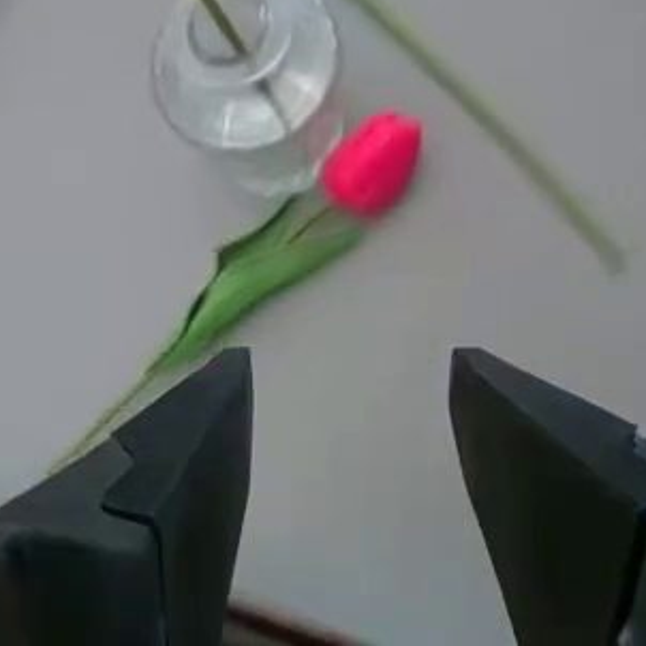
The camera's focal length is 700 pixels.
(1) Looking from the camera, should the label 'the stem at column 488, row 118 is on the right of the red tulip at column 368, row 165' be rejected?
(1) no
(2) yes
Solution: (1) no
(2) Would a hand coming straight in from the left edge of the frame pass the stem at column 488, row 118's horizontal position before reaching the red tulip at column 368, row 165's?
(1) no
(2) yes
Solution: (1) no
